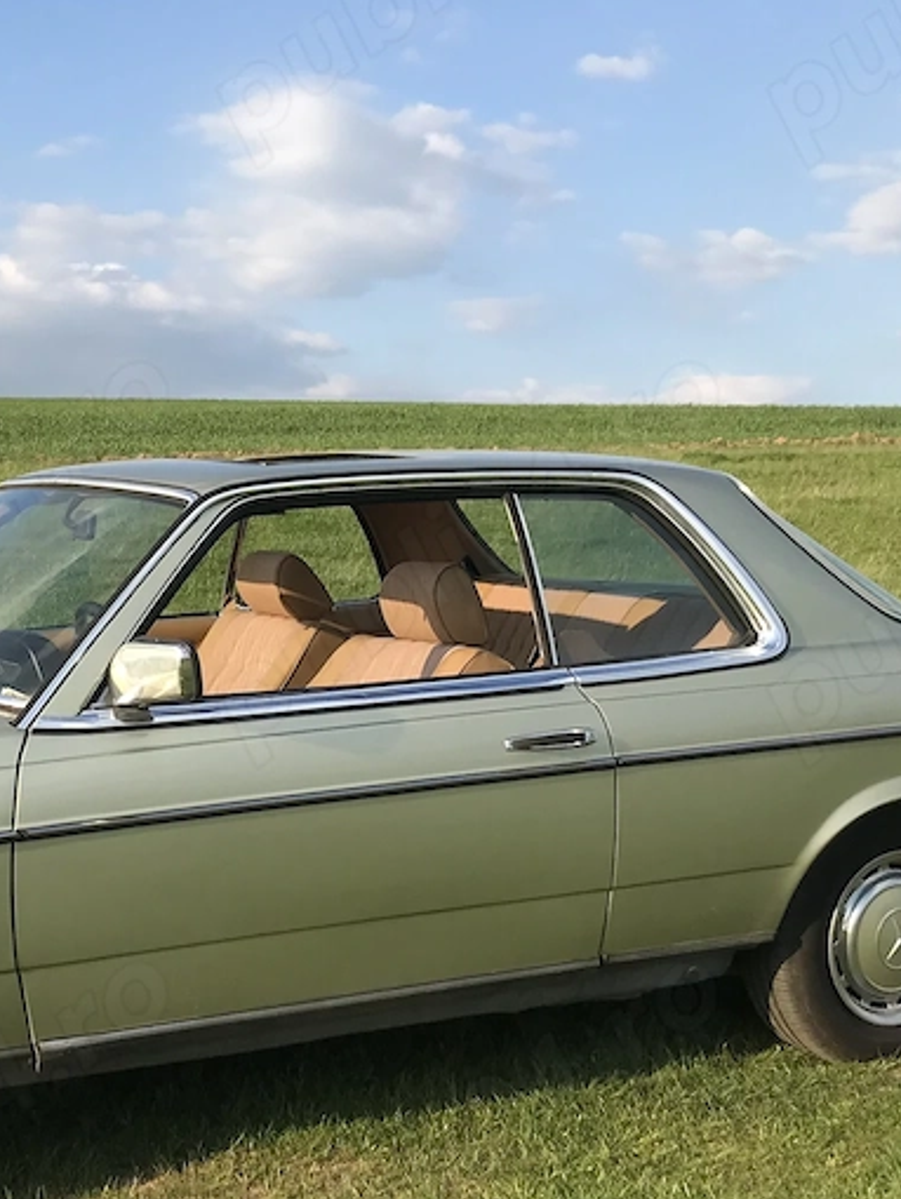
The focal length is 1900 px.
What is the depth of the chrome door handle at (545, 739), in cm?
365.3
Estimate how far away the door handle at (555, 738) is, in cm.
365.3
